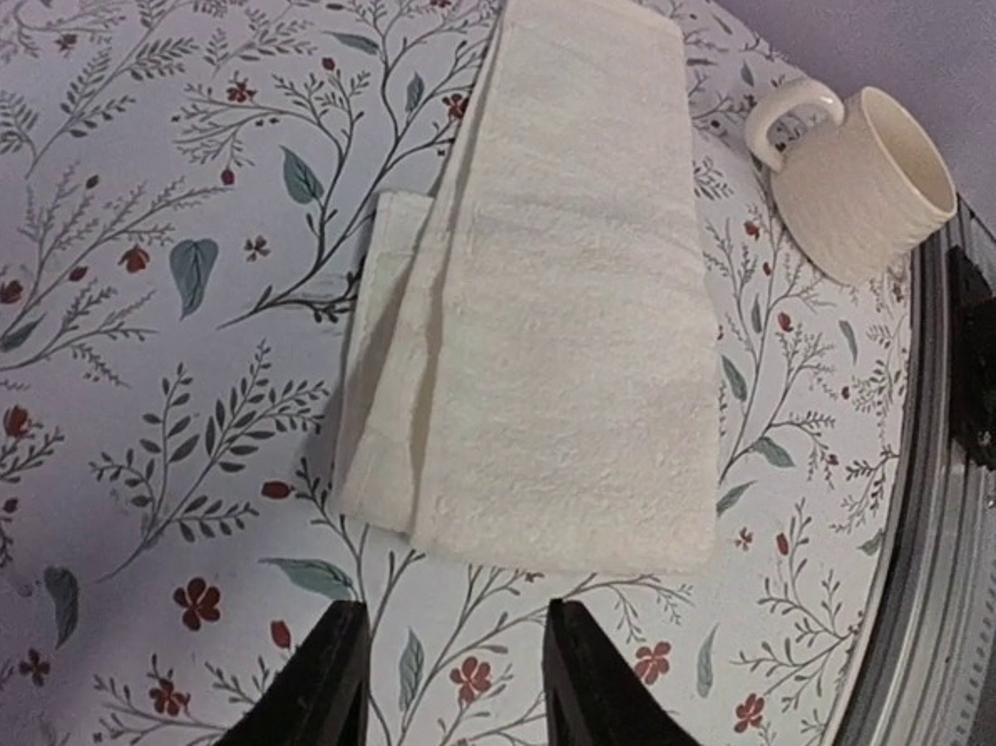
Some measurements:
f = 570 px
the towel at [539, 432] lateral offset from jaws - Right: 29 mm.
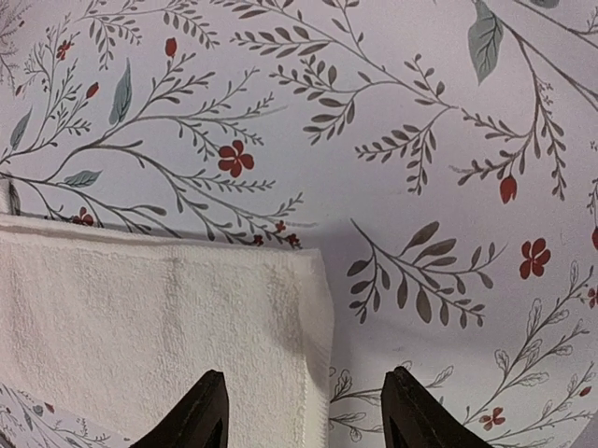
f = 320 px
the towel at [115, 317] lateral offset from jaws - Left: 95 mm.
